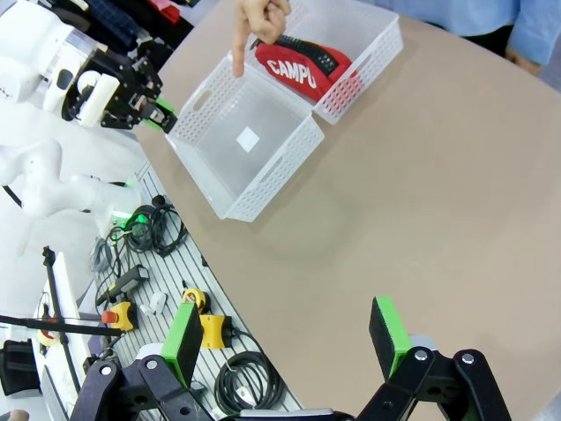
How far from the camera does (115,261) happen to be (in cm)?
95.3

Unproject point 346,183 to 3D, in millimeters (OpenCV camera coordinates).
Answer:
(98, -41, 471)

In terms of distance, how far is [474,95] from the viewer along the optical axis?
1.278 feet

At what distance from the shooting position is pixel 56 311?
97.3 centimetres

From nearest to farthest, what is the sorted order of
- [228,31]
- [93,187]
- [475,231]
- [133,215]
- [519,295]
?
[519,295]
[475,231]
[228,31]
[93,187]
[133,215]

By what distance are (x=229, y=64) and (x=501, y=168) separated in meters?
0.535

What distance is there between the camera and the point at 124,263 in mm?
955

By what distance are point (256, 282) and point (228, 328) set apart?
0.217 metres

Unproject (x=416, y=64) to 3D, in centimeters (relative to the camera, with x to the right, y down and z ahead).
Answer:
(22.1, -23.7, 45.2)

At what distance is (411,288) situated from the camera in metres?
0.381

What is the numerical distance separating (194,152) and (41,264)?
1.833 metres

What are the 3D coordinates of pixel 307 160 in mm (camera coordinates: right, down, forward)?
(44, -82, 520)

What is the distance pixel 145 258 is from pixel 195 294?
300 millimetres

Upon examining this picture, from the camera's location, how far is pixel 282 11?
0.400 meters

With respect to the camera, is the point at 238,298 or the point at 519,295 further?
the point at 238,298

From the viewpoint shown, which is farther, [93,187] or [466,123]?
[93,187]

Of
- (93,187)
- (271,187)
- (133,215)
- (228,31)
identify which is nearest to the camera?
(271,187)

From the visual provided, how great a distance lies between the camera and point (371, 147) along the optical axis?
1.518 ft

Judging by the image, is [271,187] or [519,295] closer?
[519,295]

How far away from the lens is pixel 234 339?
0.669m

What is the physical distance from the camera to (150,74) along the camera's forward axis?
461mm

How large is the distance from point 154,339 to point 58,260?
65.8cm

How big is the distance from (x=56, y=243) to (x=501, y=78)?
232.7 cm
